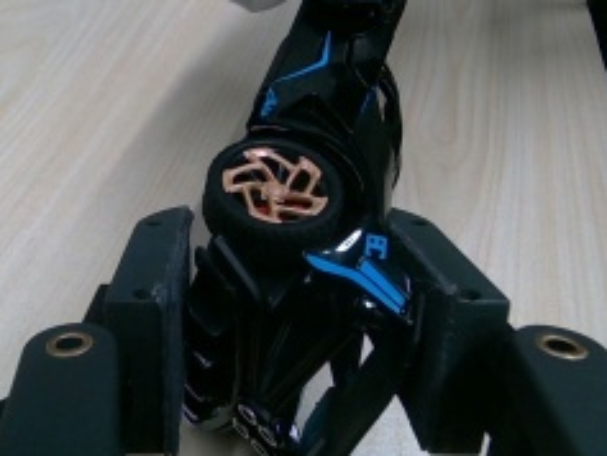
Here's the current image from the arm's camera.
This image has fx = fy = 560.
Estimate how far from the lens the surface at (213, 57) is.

approximately 21.9 centimetres

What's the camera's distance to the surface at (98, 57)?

approximately 20.6 centimetres

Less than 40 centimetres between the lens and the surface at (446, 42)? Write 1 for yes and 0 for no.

1

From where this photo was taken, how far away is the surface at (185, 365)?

approximately 8.8 centimetres

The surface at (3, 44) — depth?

approximately 20.0 centimetres

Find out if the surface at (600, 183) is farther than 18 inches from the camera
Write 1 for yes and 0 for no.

0

